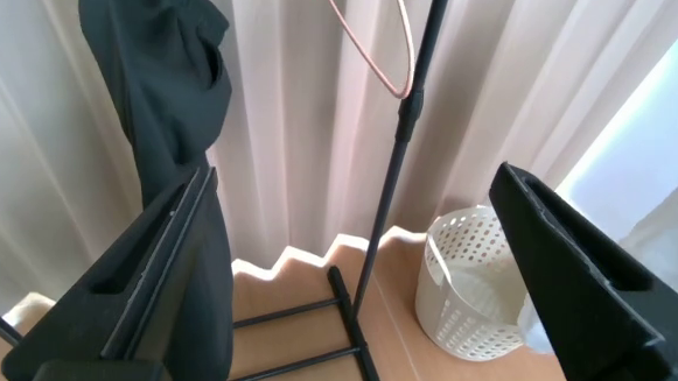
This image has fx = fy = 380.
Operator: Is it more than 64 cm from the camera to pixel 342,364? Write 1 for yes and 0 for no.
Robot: 1
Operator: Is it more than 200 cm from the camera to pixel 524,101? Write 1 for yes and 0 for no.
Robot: 0
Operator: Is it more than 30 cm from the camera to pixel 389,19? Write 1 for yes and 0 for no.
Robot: 1
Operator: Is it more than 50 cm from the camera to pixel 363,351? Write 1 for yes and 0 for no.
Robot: 1
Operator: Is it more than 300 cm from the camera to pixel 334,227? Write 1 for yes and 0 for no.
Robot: 0
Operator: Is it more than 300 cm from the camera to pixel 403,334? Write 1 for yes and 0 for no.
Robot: 0
